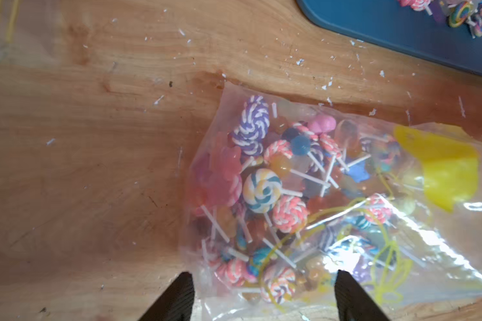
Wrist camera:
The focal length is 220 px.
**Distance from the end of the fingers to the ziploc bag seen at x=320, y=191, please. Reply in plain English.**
About 70mm straight-line.

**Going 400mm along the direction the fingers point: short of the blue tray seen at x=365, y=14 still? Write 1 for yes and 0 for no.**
0

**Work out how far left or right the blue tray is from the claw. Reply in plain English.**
For the blue tray: 108mm to the right.

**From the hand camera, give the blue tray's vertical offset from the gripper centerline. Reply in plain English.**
That's 111mm up, gripper frame.

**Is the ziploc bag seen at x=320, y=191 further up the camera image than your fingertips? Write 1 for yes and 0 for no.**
1.

